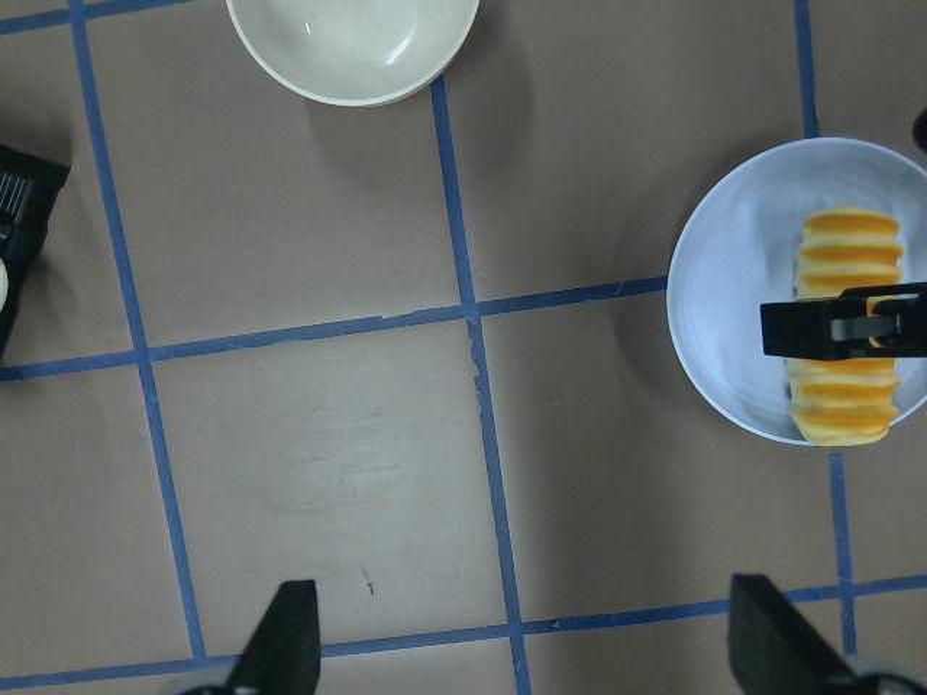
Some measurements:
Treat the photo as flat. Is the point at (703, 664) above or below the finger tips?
Below.
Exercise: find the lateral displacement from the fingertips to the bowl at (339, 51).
99mm to the left.
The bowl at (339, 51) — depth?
Approximately 443mm.
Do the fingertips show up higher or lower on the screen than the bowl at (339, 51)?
Lower.
